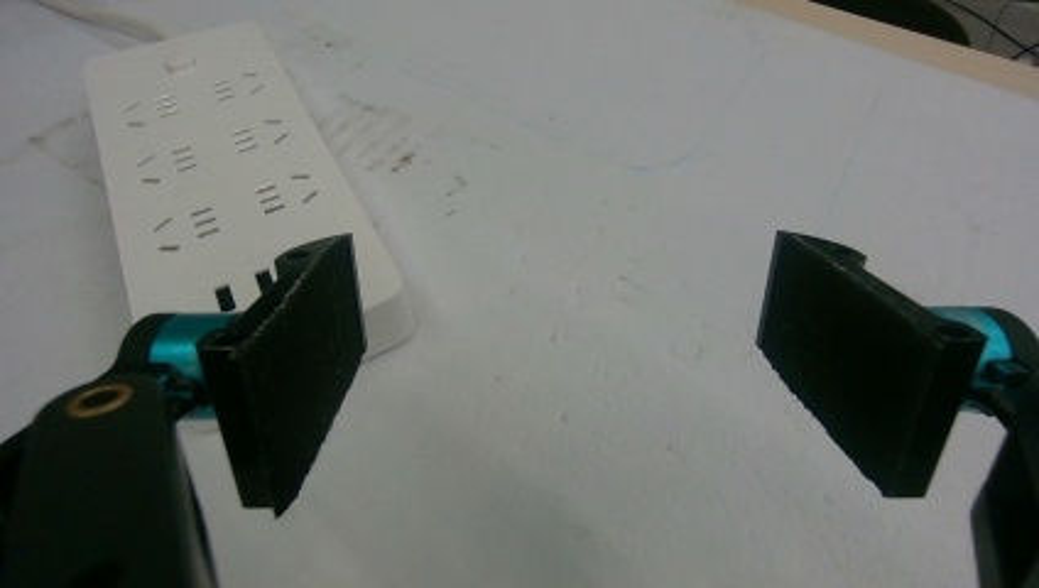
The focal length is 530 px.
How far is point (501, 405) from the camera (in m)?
0.19
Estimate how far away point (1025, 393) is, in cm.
7.0
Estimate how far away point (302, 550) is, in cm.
16.5
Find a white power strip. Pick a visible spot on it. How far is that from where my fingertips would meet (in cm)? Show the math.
Where the fingertips would meet: at (561, 324), depth ≈ 11.2 cm
White power strip: at (229, 189), depth ≈ 21.5 cm
Ahead = object depth − fingertip depth = 21.5 − 11.2 = 10.3 cm
Right of the fingertips ≈ -12.6 cm
Down from the fingertips ≈ -4.8 cm
Total distance = √(ahead² + right² + down²) = √(10.3² + (-12.6)² + (-4.8)²) = 17.0 cm
